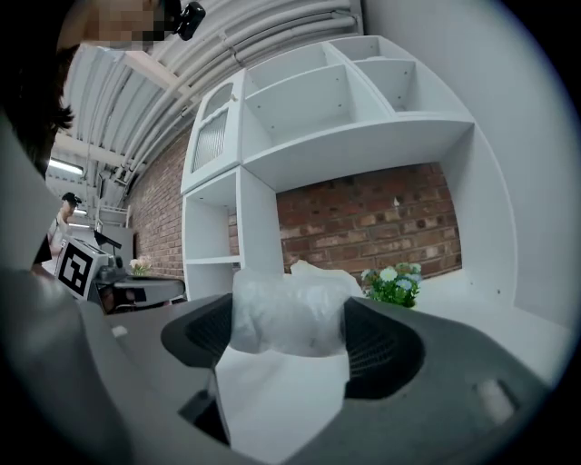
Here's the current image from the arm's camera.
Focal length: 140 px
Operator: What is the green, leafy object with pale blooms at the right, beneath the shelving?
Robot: A bunch of flowers
Operator: The spot at x=291, y=311 — depth?
Robot: 7.9 centimeters
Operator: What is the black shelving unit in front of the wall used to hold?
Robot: The shelving unit is white, not black, and its visible shelves appear empty.
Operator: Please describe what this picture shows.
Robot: A wide-angle view shows a gripper with black fingers holding a whitish, translucent item in front of a white shelving unit, with a brick wall and flowers behind and people at the left.
